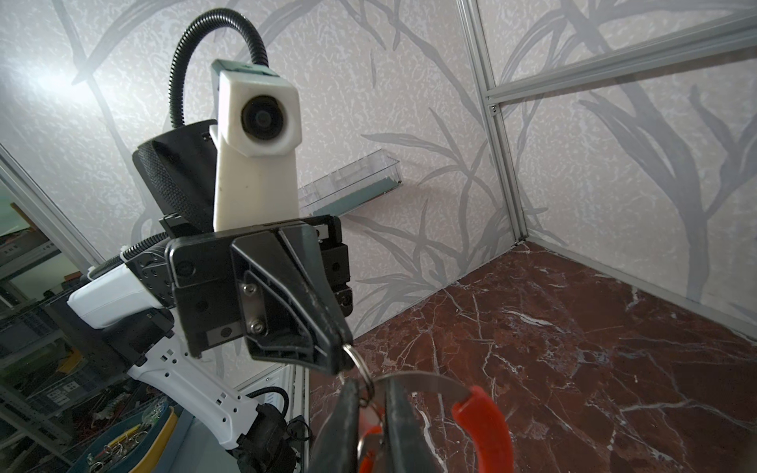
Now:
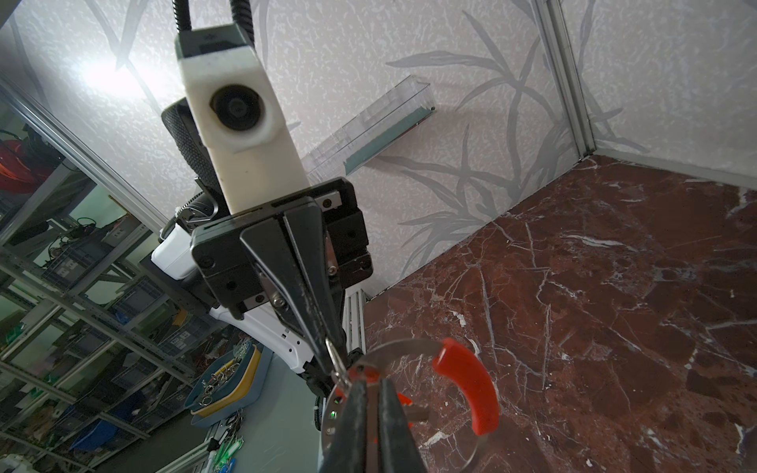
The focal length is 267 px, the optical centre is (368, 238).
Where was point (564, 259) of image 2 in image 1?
[505, 334]
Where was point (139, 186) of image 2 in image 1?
[65, 206]
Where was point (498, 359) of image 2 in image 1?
[447, 434]
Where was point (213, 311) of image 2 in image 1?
[134, 368]
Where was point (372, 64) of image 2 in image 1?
[348, 132]
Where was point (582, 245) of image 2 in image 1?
[520, 321]
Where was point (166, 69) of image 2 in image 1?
[135, 94]
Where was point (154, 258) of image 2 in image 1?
[72, 300]
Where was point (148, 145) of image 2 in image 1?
[91, 164]
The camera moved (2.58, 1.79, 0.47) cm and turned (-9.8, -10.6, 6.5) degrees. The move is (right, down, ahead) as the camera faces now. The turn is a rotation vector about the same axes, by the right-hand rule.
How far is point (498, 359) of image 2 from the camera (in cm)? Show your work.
Match in image 1: (447, 434)
Lens distortion: small, but non-square pixels can throw off triangulation
Estimated depth ~ 45.1 cm
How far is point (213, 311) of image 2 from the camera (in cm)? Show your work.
Match in image 1: (134, 368)
Lens distortion: small, but non-square pixels can throw off triangulation
Estimated depth ~ 45.9 cm
